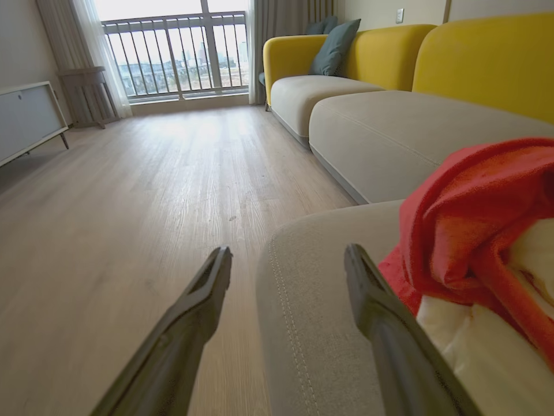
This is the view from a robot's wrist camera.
Which of the surface at (x=502, y=104) or the surface at (x=351, y=38) is the shorter distance from the camera?

the surface at (x=502, y=104)

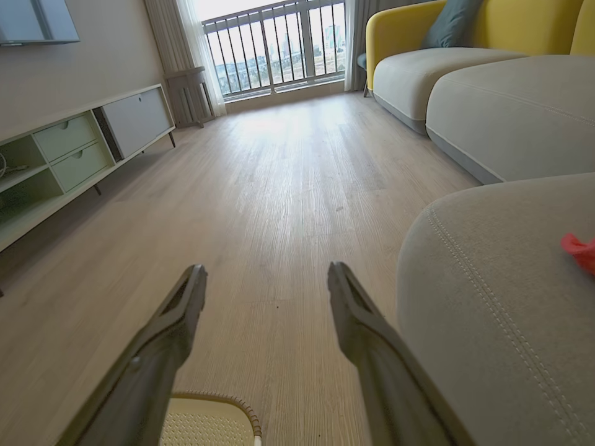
Which of the surface at (x=387, y=167) or the seat located at (x=488, y=298) is the shorter distance from the camera?

the seat located at (x=488, y=298)

